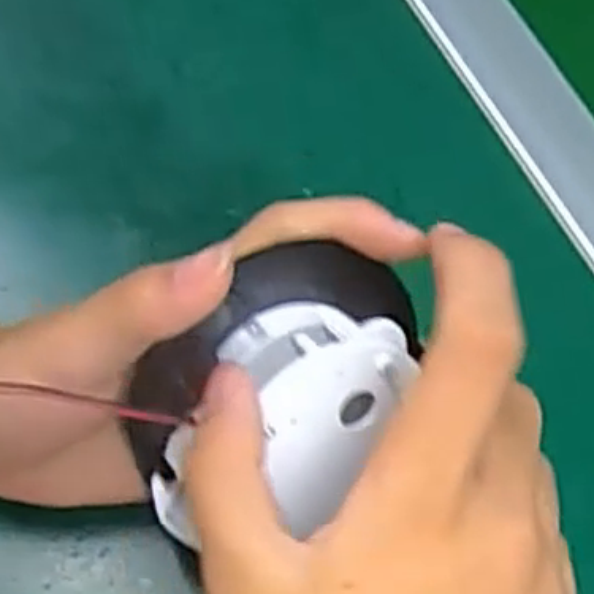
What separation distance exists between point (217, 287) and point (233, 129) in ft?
0.64

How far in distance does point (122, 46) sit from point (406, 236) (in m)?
0.21

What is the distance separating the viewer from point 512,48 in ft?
1.59

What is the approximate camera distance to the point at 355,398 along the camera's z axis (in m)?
0.29

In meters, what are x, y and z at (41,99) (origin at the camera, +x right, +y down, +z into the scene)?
(-0.110, -0.085, 0.450)

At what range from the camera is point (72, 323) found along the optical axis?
0.28 metres

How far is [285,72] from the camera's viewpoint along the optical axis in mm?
464

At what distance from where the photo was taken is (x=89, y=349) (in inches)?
11.19

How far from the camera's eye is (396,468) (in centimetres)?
25.8

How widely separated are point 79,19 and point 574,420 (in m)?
0.27

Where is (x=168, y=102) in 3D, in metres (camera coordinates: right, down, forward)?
(-0.056, -0.084, 0.455)

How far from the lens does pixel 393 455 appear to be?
0.850ft

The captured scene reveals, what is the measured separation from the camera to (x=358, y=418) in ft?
0.98

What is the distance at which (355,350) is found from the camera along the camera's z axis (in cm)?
28.9

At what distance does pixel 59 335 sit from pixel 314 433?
0.07 metres

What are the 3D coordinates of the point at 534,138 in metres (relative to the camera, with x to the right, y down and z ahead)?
(0.102, -0.068, 0.470)
